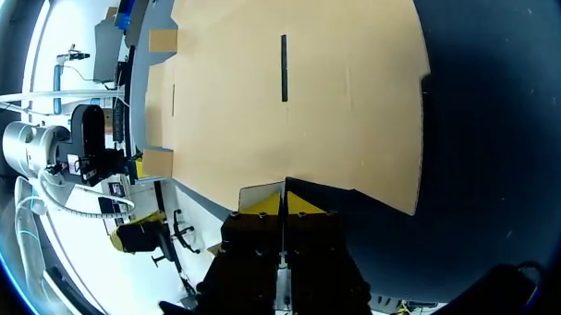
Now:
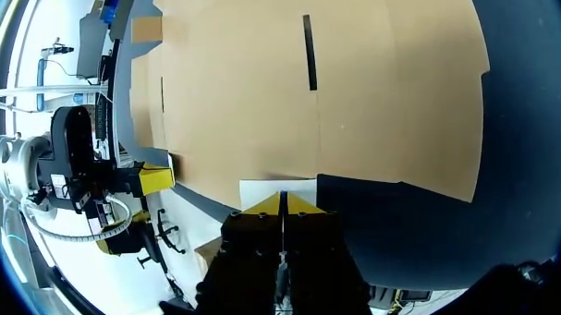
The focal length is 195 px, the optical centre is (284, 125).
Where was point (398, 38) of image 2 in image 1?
[358, 50]
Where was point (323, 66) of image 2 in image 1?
[292, 80]
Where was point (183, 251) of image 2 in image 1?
[198, 251]
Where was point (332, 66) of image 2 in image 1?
[299, 80]
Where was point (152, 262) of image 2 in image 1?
[166, 261]
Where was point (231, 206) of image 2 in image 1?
[223, 201]
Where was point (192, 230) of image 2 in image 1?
[207, 231]
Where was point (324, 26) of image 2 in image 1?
[296, 44]
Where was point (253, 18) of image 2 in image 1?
[244, 37]
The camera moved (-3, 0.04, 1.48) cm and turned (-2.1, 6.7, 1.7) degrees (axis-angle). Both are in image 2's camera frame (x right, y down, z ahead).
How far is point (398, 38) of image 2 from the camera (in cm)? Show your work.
In image 1: (358, 50)
Lens distortion: too large to triangulate
Estimated depth ≈ 7.7 cm
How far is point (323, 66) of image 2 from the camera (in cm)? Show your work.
In image 1: (292, 80)
Lens distortion: small
Without the rotation = (292, 80) rotated by (2.1, -6.7, -1.7) degrees = (268, 72)
Shift in x = 268 - 323 = -55 px
Pixels from centre = 268 - 284 = -16 px
Depth = (focal length × move right - pixels from centre × move ahead) / shift = (195 × (-3) - (-16) × 1.48) / (-55) = (-585 - (-23.68)) / (-55) = -561.32 / (-55) = 10.2 cm
